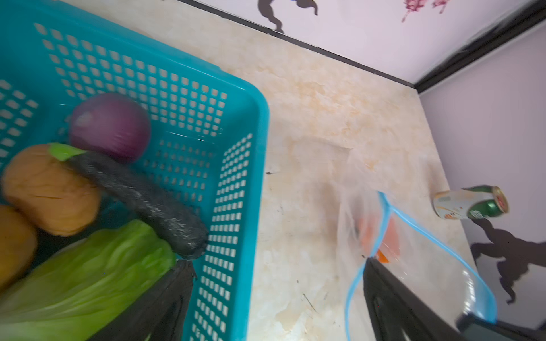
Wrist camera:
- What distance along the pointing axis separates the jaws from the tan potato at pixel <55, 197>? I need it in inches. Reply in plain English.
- The approach-axis offset between the TCP and the tan potato at pixel <55, 197> is 2.8 in.
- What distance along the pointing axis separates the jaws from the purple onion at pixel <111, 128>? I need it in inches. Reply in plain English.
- The approach-axis offset between the TCP and the purple onion at pixel <111, 128> is 4.7 in.
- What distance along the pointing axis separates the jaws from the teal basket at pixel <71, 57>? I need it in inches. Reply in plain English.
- The approach-axis offset between the TCP and the teal basket at pixel <71, 57> is 5.9 in.
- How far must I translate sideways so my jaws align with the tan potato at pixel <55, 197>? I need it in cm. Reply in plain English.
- With respect to the gripper tips, the lateral displacement of the tan potato at pixel <55, 197> is 18.2 cm to the left.
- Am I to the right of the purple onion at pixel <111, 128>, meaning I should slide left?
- yes
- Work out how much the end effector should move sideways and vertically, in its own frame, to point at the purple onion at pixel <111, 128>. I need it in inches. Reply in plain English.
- To center the purple onion at pixel <111, 128> on the tool axis, the gripper moves 6.2 in to the left and 1.3 in up.
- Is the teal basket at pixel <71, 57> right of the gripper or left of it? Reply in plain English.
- With respect to the fingers, the teal basket at pixel <71, 57> is located on the left.
